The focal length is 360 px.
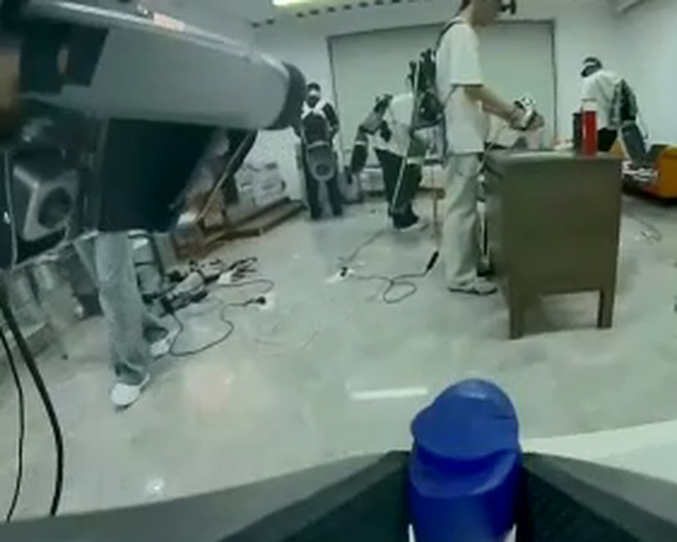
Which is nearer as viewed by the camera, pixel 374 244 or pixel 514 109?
pixel 514 109

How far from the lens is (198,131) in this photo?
15.6 cm

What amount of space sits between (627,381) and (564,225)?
67.4cm

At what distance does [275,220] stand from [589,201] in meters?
4.254

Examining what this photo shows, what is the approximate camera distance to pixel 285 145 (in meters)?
5.907

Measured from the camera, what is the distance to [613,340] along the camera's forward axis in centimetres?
128.9

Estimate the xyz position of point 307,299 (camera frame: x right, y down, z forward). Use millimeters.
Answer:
(-208, 189, 2473)

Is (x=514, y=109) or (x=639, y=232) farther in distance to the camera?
(x=639, y=232)

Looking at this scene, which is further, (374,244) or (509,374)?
(374,244)

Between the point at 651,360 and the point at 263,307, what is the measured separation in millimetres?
2234

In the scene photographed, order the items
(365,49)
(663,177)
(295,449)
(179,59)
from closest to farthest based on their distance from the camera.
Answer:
(179,59) < (295,449) < (663,177) < (365,49)

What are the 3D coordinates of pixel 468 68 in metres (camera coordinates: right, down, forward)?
(0.556, -0.963, 1.507)

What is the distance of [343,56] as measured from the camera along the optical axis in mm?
5148

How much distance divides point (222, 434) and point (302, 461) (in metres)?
0.390

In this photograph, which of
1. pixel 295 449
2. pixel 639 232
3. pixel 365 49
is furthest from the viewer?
pixel 365 49

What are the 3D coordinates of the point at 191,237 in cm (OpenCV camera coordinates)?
(-165.8, -37.0, 422.9)

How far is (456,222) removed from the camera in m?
1.901

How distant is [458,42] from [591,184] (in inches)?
37.07

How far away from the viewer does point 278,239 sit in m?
4.251

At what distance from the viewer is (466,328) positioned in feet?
5.600

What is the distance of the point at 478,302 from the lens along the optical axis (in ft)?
6.363

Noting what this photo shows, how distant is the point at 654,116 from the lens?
3.634m

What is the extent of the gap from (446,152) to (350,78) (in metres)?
4.191
